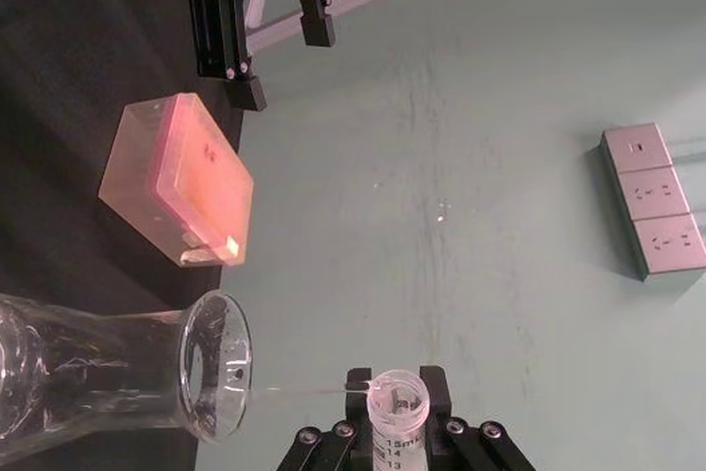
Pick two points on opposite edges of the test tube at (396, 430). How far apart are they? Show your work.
Actual span ≈ 1.3 cm
Opposite edges: (373, 430), (423, 430)
Span in the image = 423 - 373 = 50 px
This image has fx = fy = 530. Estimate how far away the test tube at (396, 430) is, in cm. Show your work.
Distance from the camera = focal length × actual span / span in the image = 530 × 1.3 / 50 = 13.8 cm
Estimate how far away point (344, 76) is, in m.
1.085
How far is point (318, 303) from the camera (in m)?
0.851
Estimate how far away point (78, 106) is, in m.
0.338
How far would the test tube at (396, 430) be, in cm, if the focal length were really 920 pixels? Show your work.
Distance from the camera = focal length × actual span / span in the image = 920 × 1.3 / 50 = 23.9 cm
